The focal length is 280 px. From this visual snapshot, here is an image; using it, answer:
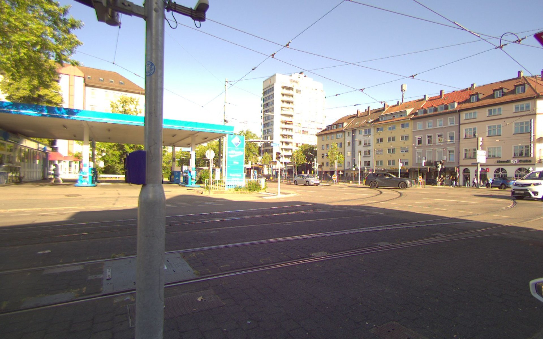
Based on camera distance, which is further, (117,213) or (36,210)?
(36,210)

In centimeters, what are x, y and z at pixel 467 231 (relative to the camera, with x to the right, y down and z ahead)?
(471, 141, 676)

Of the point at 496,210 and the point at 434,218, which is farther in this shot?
the point at 496,210

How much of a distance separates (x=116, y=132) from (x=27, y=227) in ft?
75.7

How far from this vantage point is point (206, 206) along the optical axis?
36.1 feet

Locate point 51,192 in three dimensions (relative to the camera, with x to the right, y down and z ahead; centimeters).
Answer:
(-1206, 109, 1510)

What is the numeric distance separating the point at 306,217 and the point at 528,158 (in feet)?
181

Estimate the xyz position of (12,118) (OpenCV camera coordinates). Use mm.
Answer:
(-18666, -3629, 19875)

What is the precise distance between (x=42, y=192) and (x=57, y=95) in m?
39.0

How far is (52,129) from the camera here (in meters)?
25.1

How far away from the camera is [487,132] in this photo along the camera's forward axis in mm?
50678

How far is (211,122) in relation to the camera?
23.2 m

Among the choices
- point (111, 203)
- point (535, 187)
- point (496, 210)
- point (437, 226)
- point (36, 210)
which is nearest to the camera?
point (437, 226)

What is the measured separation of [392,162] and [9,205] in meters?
68.8

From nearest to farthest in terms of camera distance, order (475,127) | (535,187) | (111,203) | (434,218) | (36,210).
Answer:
(434,218) < (36,210) < (111,203) < (535,187) < (475,127)

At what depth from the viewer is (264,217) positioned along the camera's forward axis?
27.4 ft

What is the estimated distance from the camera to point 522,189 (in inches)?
682

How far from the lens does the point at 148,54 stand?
5.09ft

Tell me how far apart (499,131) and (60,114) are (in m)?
61.9

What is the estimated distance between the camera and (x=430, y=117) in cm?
5979

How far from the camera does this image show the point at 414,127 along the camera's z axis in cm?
6257

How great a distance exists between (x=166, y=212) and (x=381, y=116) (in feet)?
232

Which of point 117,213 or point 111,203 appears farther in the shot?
point 111,203
